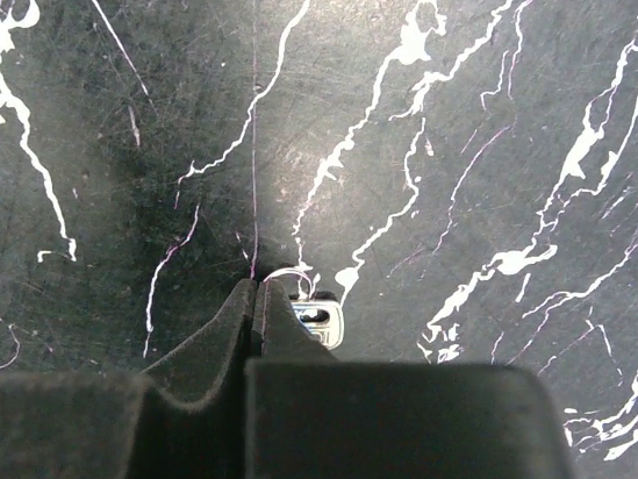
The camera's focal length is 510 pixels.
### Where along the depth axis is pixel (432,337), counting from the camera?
17.8 centimetres

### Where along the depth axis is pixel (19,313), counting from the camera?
13.7 centimetres

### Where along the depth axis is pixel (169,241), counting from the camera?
13.8 centimetres

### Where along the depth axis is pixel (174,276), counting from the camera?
14.3 centimetres

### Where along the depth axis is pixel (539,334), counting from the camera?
18.9 centimetres

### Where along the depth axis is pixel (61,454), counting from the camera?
2.9 centimetres

